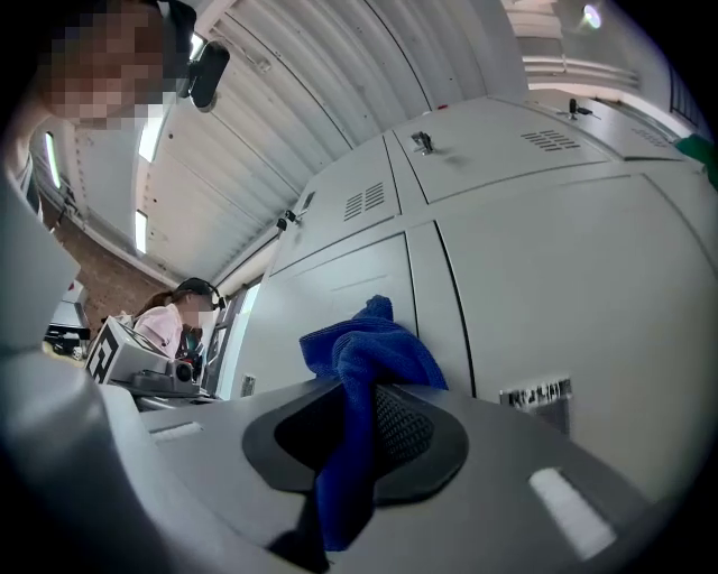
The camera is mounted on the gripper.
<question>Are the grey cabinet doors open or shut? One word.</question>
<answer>Shut</answer>
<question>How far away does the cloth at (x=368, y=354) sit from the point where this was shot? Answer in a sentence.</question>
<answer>The estimated depth of the cloth at (x=368, y=354) from the camera is 95 millimetres.</answer>
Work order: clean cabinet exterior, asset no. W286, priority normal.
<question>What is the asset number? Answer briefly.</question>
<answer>W286</answer>
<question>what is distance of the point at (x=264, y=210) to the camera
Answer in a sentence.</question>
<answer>The distance between the lens and the point at (x=264, y=210) is 1779 millimetres.</answer>
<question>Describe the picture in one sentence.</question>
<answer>A fisheye view shows a gripper holding a blue cloth in front of large pale grey cabinets, with people wearing headgear on the left under a ribbed ceiling.</answer>
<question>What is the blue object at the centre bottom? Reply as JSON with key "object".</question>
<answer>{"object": "cloth"}</answer>
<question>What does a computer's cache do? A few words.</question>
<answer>Stores frequently used data for quick access</answer>
